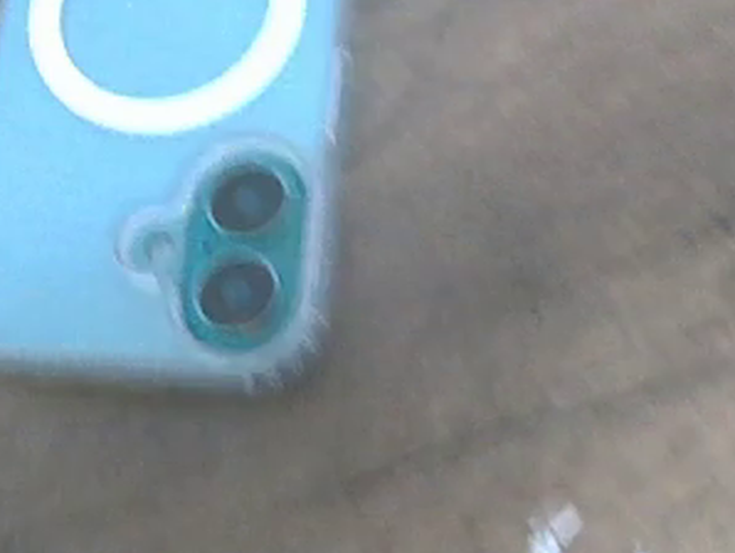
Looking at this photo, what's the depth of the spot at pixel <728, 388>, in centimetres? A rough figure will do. Roughly 17 centimetres.
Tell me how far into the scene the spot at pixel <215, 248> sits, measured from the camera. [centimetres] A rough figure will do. Roughly 18 centimetres.
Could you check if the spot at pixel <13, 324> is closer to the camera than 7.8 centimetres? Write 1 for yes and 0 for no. 0
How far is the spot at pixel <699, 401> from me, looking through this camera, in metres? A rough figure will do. Roughly 0.17 metres.
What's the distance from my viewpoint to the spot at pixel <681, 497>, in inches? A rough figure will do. Roughly 7 inches.
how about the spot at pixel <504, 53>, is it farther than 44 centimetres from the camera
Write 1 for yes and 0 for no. 0
